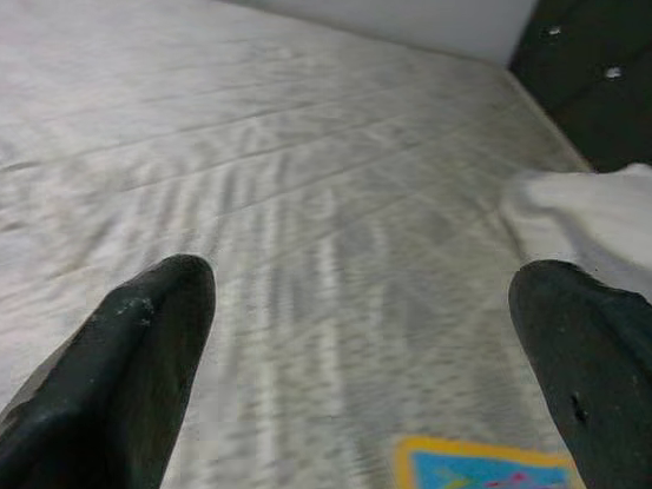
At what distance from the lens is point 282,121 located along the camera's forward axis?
82.8cm

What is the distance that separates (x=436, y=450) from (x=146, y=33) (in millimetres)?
933

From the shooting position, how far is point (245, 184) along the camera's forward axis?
0.668 metres

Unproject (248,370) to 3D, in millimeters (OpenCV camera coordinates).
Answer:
(-72, 118, 448)

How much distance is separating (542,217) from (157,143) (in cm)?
54.6

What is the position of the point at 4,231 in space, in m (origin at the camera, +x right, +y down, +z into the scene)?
(-0.339, -0.014, 0.512)

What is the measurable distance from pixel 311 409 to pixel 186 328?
37.0 cm

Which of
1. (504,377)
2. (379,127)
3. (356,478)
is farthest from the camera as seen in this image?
(379,127)

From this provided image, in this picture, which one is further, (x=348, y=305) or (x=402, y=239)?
(x=402, y=239)

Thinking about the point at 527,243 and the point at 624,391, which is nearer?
the point at 624,391

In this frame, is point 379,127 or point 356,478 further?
point 379,127

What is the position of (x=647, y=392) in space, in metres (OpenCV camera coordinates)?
(0.041, 0.019, 0.060)

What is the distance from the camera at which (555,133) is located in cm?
107.3

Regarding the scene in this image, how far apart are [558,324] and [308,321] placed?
43.5cm

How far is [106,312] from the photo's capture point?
0.232ft

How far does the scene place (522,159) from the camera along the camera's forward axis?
0.937 metres

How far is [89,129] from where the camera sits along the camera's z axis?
68.5cm

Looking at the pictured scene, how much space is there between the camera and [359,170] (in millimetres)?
765

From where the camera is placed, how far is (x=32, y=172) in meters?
0.590

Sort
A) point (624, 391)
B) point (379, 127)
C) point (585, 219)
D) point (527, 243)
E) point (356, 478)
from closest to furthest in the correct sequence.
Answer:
point (624, 391)
point (356, 478)
point (585, 219)
point (527, 243)
point (379, 127)

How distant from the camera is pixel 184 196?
62.0 cm

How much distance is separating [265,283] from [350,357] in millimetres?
127

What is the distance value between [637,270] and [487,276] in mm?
178
